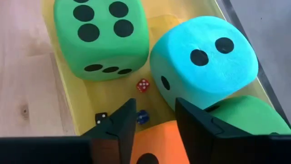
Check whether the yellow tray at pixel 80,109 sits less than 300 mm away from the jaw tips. Yes.
